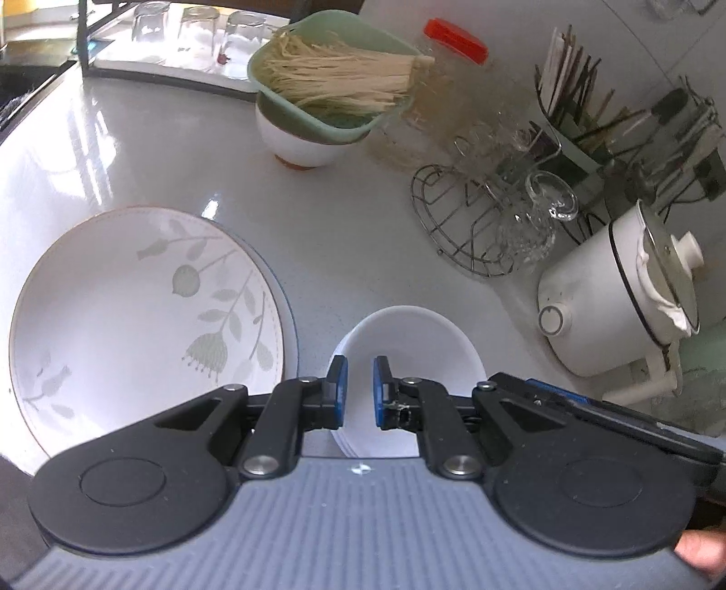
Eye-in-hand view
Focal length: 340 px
Depth comparison between the floral plate @ column 135, row 318 and the white electric pot @ column 626, row 300: which is farther? Tell me briefly. The white electric pot, I'd say.
Is the utensil holder @ column 576, row 155 in front of the red-lidded jar @ column 435, row 91, as seen from the camera? (Y/N) N.
For the spot at column 324, row 166 and the spot at column 552, row 528, whose distance to the camera is larger? Answer in a sentence. The spot at column 324, row 166, it's more distant.
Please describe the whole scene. A gripper with black and blue parts reaches over a shiny, light-coloured counter, with a large patterned plate on the left and a plain white dish near its jaws. Further back are drinking glasses, a pale green container of thin noodle-like strands and a jar with a red lid. On the right are a wire rack with clear cups, a white pot and a collection of utensils against a tiled wall.
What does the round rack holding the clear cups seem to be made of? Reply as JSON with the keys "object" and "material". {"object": "round rack", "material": "metal wire"}
I'd like the distance from the camera to the spot at column 248, row 58. Tell me briefly. 0.355 metres.
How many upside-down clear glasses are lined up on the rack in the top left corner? Three glasses
